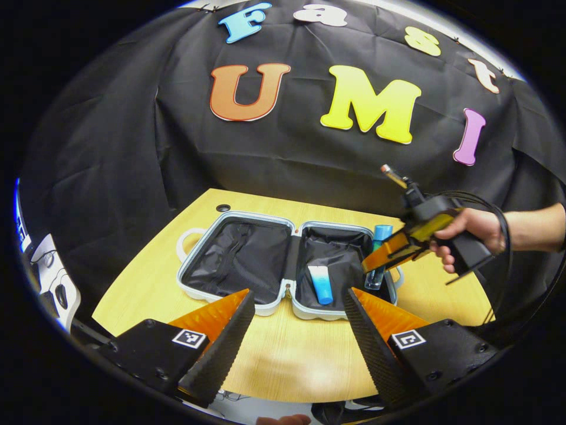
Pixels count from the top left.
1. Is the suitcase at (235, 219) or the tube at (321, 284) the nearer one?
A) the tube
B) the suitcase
A
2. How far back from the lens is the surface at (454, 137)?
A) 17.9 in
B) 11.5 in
A
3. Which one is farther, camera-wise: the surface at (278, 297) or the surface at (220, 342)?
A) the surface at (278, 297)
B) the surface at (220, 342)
A
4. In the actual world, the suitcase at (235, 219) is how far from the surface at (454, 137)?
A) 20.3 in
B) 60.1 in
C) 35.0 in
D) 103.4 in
C
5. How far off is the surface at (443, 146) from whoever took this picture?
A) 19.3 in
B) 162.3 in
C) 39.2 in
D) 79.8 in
A
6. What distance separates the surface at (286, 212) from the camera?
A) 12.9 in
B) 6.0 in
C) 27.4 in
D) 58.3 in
C
